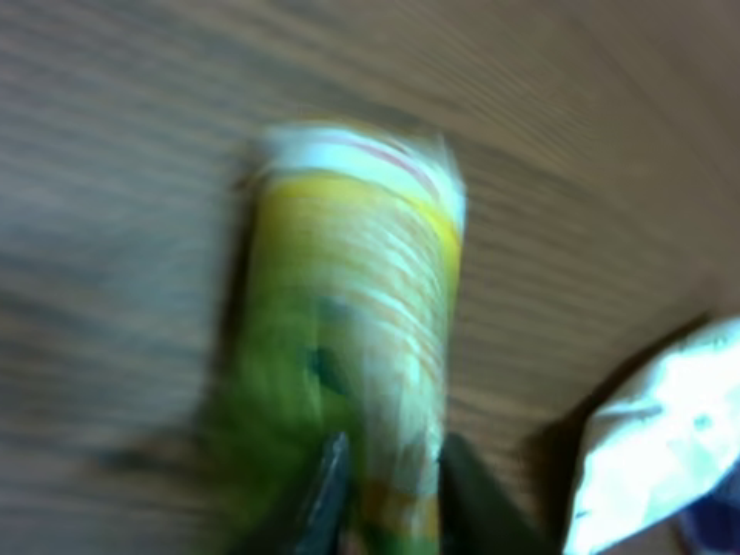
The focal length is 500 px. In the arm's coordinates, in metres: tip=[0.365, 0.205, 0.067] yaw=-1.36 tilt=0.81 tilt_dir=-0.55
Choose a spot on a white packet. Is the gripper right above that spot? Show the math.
White packet: at (677, 423)
Going straight down, the gripper lands at: (368, 451)
Error right in the picture ≈ 0.186 m
Error up in the picture ≈ -0.015 m (measured in the arm's xy plane; from this camera angle, the point appears above the landing spot)
Picture right, in the arm's axes = (cos(yaw), sin(yaw)) = (cos(-1.36), sin(-1.36)) = (0.209, -0.978)
Picture up, in the arm's axes = (-sin(yaw), cos(yaw)) = (0.978, 0.209)
Move = error right * picture right + error up * picture up = 0.186 * (0.209, -0.978) + (-0.015) * (0.978, 0.209) = (0.024, -0.185) m
New position = tip + move = (0.365, 0.205) + (0.024, -0.185) = (0.389, 0.020) m
Distance to move = sqrt(0.024^2 + (-0.185)^2) = 0.187 m
Lined up (within 0.02 m)? 0.187 >= 0.02, so no
